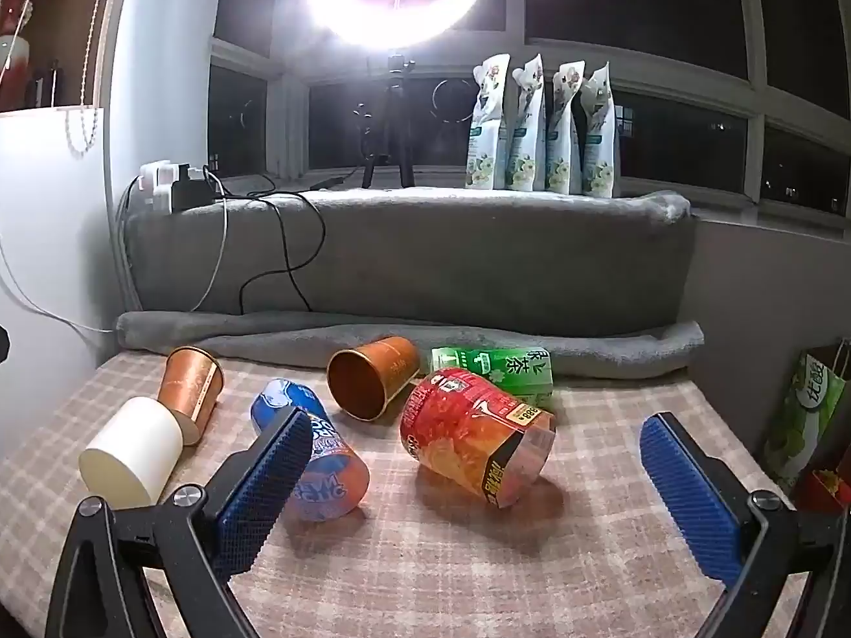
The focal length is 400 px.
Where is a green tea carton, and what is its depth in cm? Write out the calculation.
Pixel: (522, 374)
Endpoints: (449, 347), (552, 382)
Size in the image = sqrt((552 - 449)^2 + (382 - 347)^2) = 109 px
Physical size: about 10.5 cm
Depth = focal length * physical size / size in the image = 400 * 10.5 / 109 = 38.5 cm
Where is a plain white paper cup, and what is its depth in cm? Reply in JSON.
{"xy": [148, 435], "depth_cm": 22.7}
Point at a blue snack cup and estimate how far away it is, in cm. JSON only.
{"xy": [335, 479], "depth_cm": 24.0}
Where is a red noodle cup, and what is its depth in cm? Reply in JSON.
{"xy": [490, 441], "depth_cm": 25.2}
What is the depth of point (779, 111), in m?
1.03
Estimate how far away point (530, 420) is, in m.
0.26
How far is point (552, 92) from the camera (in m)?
0.58
